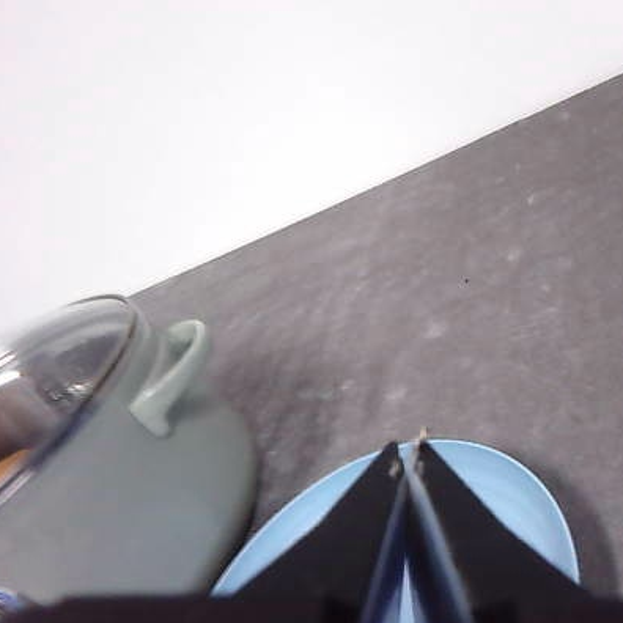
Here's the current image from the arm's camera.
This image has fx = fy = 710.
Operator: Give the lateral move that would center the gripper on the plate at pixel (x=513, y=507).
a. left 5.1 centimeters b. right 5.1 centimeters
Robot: b.
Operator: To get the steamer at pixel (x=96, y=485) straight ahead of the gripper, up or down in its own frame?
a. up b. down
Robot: b.
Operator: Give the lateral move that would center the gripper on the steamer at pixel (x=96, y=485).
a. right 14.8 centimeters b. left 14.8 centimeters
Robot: b.
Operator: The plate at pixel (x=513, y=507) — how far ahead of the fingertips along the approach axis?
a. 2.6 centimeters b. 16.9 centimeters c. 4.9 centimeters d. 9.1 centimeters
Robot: b.
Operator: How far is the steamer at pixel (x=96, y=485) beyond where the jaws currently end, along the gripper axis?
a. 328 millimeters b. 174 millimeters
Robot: b.
